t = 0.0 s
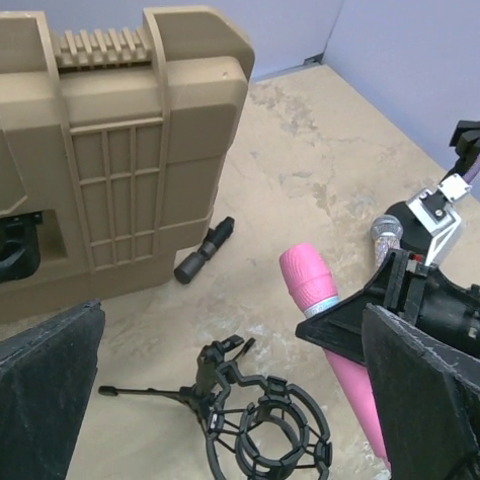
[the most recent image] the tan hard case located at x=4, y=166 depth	9.4 inches
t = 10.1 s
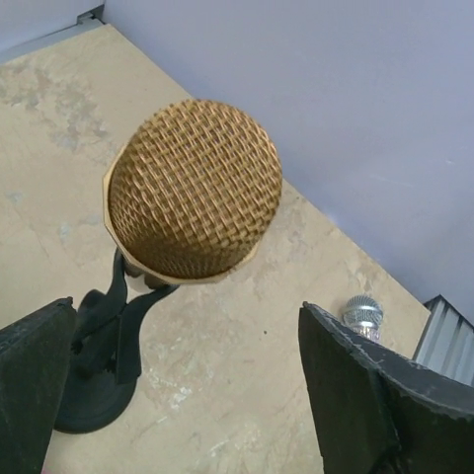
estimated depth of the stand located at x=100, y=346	9.2 inches
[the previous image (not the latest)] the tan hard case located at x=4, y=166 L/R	left
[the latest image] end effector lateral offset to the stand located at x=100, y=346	2.1 inches to the left
